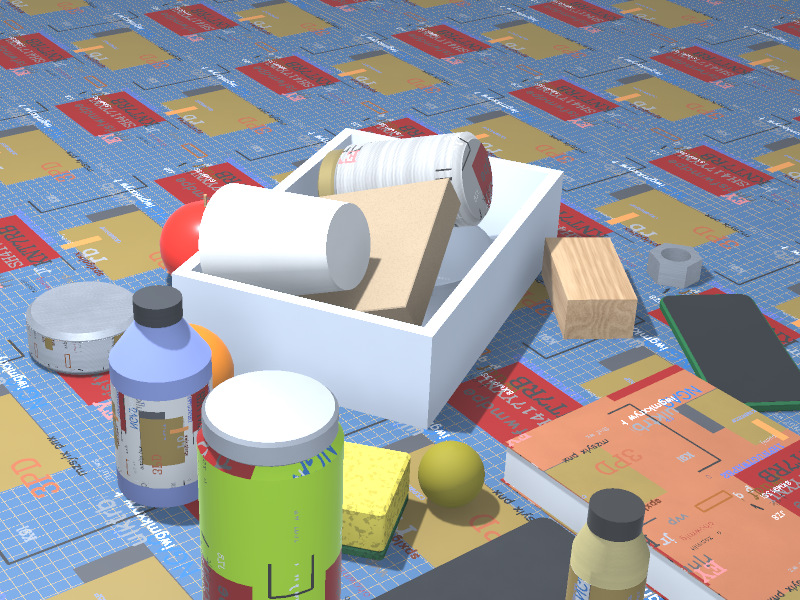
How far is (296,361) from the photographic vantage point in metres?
1.027

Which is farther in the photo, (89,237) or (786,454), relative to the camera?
(89,237)

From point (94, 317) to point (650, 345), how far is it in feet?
1.380

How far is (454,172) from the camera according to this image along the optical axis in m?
1.116

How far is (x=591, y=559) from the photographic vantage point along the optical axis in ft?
2.552

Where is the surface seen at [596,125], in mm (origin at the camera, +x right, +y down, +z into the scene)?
(203, -180, 1501)

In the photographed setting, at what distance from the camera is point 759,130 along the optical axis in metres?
1.506

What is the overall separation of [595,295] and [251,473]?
0.450m

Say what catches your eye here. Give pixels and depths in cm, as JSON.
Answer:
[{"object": "phone", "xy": [734, 349], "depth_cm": 110.3}]

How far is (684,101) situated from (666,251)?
399 mm

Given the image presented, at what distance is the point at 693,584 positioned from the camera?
0.841 m

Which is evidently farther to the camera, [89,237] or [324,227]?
[89,237]

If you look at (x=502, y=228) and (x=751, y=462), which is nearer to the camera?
(x=751, y=462)

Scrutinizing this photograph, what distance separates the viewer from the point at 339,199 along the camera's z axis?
113.8cm

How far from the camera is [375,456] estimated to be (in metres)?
0.916

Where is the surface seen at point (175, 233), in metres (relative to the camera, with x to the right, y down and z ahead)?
(-0.175, -0.052, 1.133)

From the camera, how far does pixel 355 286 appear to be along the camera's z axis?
1033 millimetres

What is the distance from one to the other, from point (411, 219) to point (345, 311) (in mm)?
118
